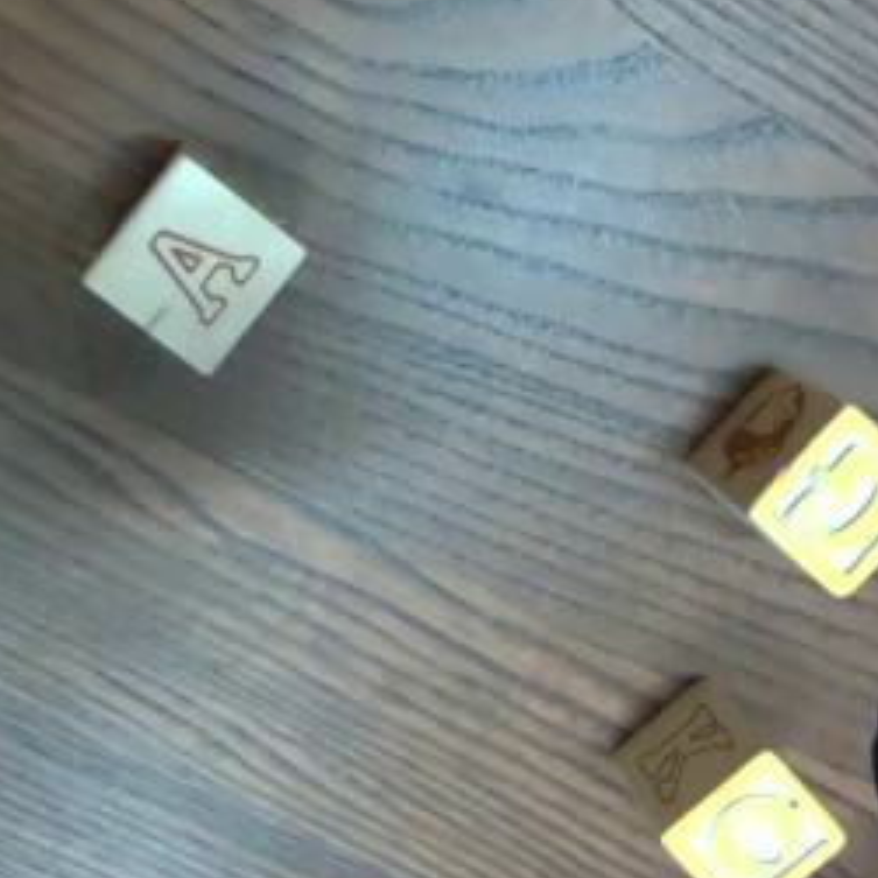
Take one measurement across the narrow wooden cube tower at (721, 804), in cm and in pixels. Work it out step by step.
Real size ≈ 3.0 cm
Endpoints: (668, 851), (777, 758)
Apparent size = √((777 - 668)² + (851 - 758)²) = 143 px
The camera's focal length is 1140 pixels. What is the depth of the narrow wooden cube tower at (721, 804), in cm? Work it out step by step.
Depth = focal length × real size / apparent size = 1140 × 3.0 / 143 = 23.9 cm
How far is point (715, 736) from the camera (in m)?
0.24
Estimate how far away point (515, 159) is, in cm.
23.7
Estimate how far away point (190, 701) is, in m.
0.26
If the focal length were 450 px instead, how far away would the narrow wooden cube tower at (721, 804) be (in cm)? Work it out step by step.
Depth = focal length × real size / apparent size = 450 × 3.0 / 143 = 9.4 cm
